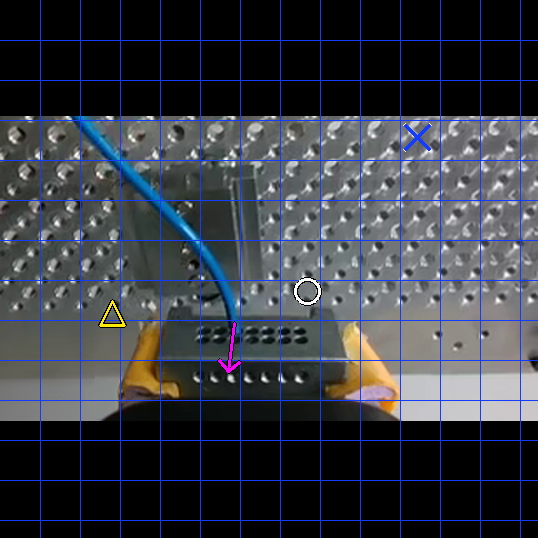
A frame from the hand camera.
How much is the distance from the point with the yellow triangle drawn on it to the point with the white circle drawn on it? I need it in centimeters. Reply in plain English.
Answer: In the real scene, the point with the yellow triangle drawn on it and the point with the white circle drawn on it are separated by 12.4 cm, point to point.
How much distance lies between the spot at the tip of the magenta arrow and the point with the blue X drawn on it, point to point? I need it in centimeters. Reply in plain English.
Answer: In the real scene, the spot at the tip of the magenta arrow and the point with the blue X drawn on it are separated by 19.3 cm, point to point.
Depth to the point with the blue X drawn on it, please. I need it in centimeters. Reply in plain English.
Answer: The depth of the point with the blue X drawn on it is 27.1 cm.
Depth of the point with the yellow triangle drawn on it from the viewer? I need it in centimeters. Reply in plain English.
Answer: Seen from the camera, the point with the yellow triangle drawn on it lies at a depth of 33.2 cm.
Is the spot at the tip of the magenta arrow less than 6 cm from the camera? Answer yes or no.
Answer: No
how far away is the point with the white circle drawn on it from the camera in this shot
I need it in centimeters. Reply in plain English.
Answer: By my estimate, the point with the white circle drawn on it is 32.7 cm from the camera.
